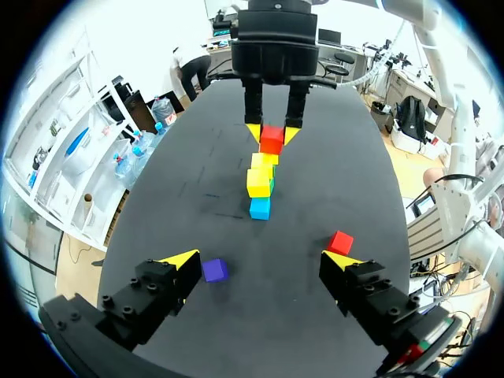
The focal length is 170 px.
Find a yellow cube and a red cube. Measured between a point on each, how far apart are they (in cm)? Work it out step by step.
Yellow cube: at (257, 180), depth ≈ 22.3 cm
Red cube: at (340, 244), depth ≈ 22.3 cm
Offset across the image ≈ 15.8 cm
Depth offset = 22.3 - 22.3 = 0.0 cm
Straight-line distance = sqrt(offset across the image^2 + depth offset^2) = sqrt(15.8^2 + 0.0^2) = 15.8 cm
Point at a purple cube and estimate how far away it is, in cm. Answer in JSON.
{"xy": [214, 268], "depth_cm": 22.4}
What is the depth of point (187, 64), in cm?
133.7
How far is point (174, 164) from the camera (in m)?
0.39
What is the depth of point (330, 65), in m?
1.58
